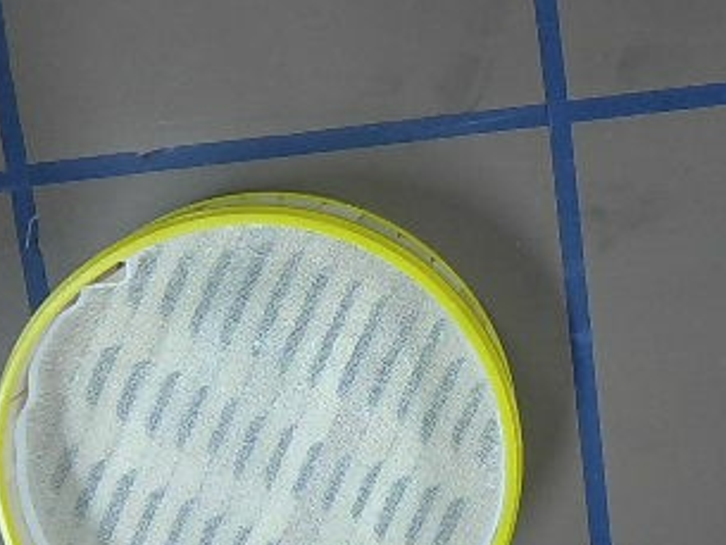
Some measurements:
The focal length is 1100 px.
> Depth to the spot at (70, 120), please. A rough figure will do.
51 centimeters
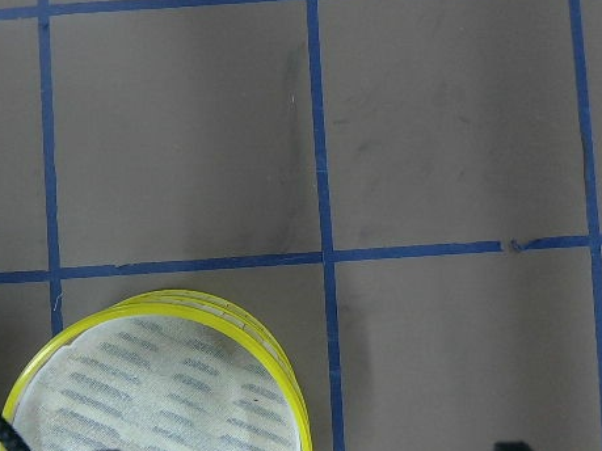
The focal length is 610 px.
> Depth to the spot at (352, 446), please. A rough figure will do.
54 centimeters
